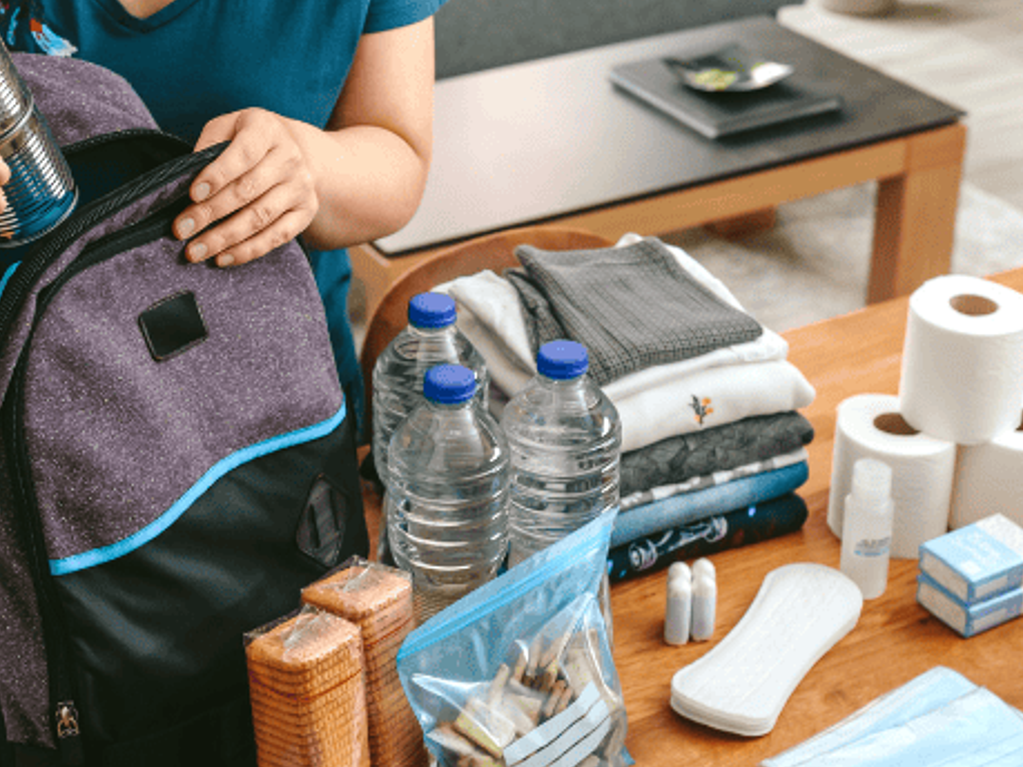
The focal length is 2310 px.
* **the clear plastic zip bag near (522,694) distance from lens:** 1.3 metres.
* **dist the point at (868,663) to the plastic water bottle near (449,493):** 0.3 metres.
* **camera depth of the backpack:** 1.2 metres.
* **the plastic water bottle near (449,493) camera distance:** 1.4 metres.
